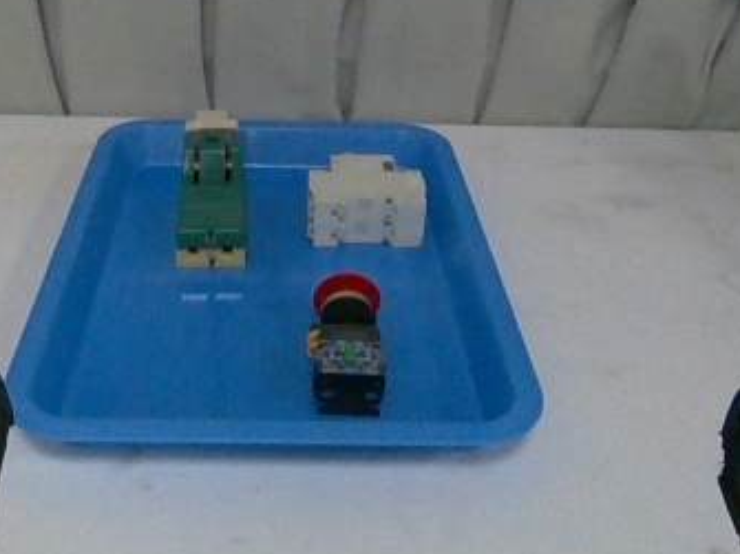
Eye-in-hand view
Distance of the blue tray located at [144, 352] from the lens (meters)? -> 0.495 m.
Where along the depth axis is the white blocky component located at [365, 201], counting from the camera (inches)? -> 22.5 in.
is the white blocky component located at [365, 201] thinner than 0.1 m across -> Yes.
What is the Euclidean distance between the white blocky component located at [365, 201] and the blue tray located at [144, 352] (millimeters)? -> 173 mm.
